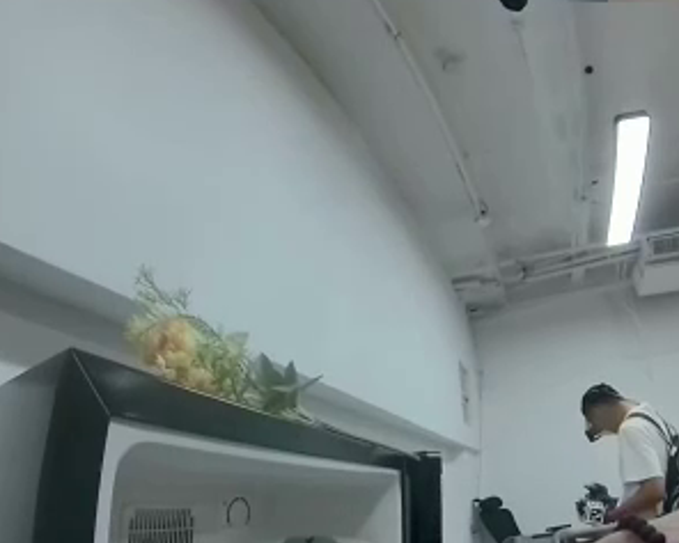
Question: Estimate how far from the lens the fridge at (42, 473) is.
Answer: about 0.07 m

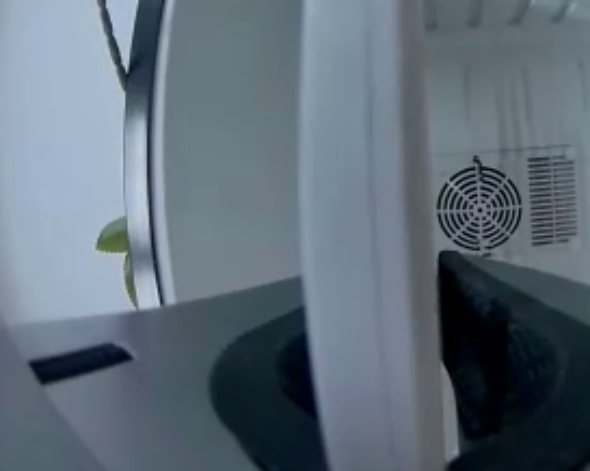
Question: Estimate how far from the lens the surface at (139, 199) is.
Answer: about 0.16 m

